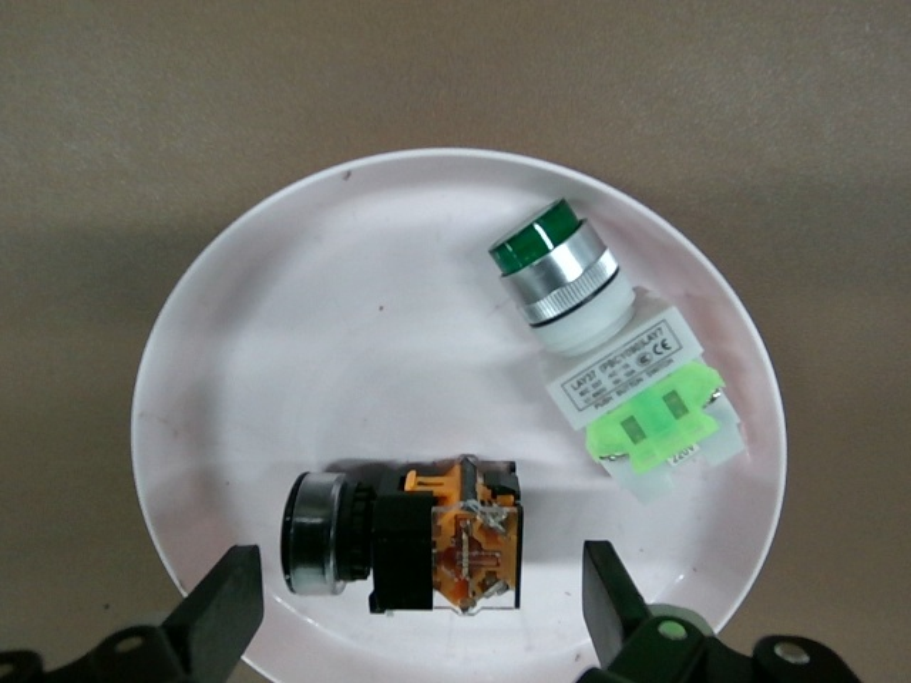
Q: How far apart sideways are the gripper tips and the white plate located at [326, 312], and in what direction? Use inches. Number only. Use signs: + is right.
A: -1.1
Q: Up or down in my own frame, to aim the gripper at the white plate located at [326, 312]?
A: up
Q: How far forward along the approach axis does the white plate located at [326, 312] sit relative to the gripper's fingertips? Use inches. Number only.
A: 0.2
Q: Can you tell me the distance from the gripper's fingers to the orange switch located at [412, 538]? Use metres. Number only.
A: 0.017
